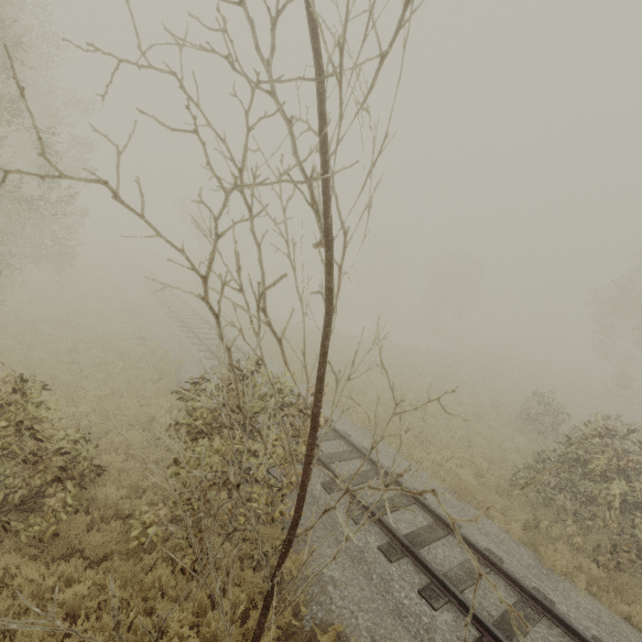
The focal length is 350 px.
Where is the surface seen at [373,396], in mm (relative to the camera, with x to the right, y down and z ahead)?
(2474, 3528, 16241)

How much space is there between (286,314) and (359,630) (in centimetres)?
3177

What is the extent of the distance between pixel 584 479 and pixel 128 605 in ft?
35.7

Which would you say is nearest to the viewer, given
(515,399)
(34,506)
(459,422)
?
(34,506)

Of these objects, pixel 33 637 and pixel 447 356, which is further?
pixel 447 356

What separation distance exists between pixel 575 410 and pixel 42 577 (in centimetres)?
2839

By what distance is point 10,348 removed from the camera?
12.7 meters

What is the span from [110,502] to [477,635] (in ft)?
23.3

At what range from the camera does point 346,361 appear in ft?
73.4

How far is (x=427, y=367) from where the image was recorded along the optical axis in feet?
82.6

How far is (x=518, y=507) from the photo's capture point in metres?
10.2

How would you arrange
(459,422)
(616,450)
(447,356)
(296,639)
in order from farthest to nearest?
(447,356) > (459,422) > (616,450) > (296,639)

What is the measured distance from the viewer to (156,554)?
641cm

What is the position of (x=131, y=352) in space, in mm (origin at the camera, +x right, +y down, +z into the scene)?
(-8096, 1380, 15349)

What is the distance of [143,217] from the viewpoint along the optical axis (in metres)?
2.22

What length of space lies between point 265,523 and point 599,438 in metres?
9.28

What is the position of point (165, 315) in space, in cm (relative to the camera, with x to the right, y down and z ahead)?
(-914, -31, 2111)

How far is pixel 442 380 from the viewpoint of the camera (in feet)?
74.3

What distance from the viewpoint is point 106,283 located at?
1046 inches

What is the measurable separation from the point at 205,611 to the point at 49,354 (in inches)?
456

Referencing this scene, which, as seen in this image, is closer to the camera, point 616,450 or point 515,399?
point 616,450

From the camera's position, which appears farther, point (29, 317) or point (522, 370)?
point (522, 370)
